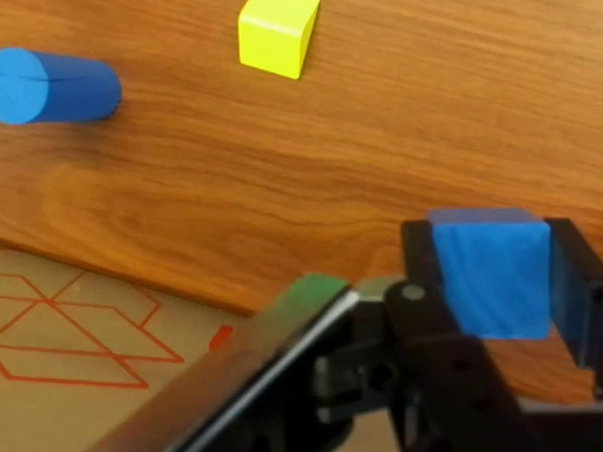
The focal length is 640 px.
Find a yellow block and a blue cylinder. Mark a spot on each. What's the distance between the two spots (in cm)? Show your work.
Yellow block: pixel (279, 9), depth ≈ 28.6 cm
Blue cylinder: pixel (38, 88), depth ≈ 25.1 cm
Offset across the image ≈ 9.7 cm
Depth offset = 28.6 - 25.1 = 3.5 cm
Total distance = √(offset across the image² + depth offset²) = √(9.7² + 3.5²) = 10.3 cm
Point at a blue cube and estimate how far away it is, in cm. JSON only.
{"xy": [489, 241], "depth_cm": 16.4}
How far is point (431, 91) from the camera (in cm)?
29.7
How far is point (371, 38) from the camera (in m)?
0.30
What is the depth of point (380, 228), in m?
0.31
